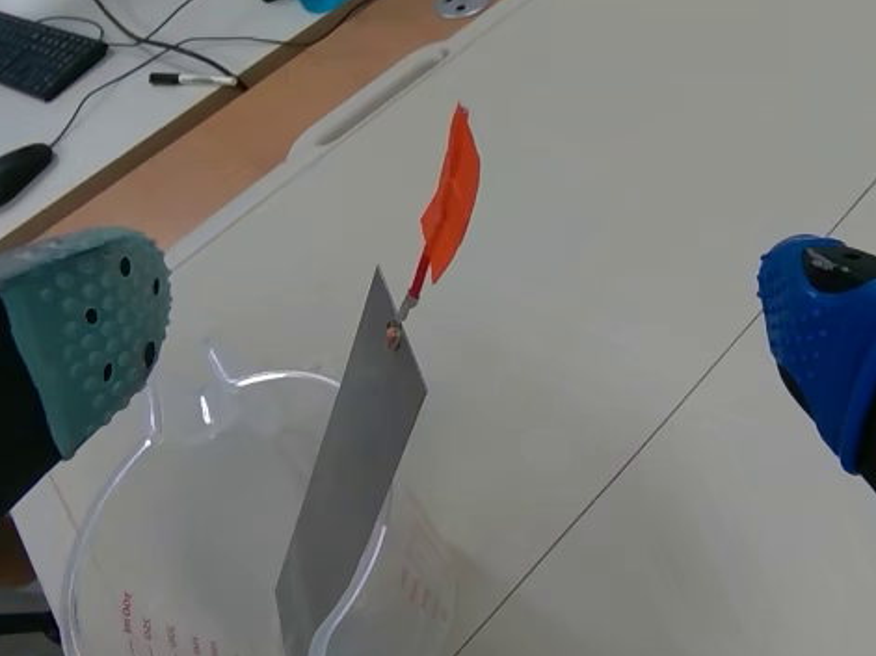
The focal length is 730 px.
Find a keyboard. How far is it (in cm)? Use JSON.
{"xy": [34, 60], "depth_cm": 99.4}
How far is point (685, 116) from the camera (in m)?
0.384
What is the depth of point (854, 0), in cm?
41.3
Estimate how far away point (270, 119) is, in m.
0.829
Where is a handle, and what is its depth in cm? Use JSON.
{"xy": [419, 62], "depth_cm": 47.0}
